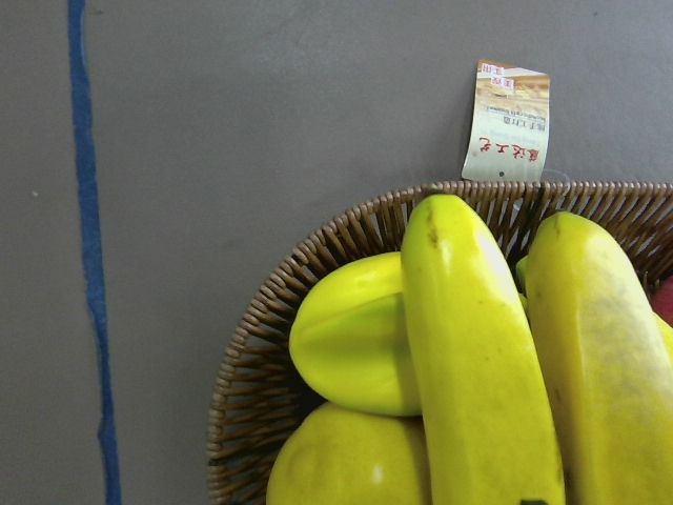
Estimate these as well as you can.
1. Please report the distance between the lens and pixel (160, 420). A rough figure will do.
24 cm
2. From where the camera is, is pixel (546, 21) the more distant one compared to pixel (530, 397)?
Yes
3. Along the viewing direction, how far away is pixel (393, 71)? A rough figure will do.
27 cm
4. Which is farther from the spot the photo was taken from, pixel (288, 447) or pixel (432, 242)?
Pixel (288, 447)
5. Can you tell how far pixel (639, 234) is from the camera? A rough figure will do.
25 cm
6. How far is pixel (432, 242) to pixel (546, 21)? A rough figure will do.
20 cm
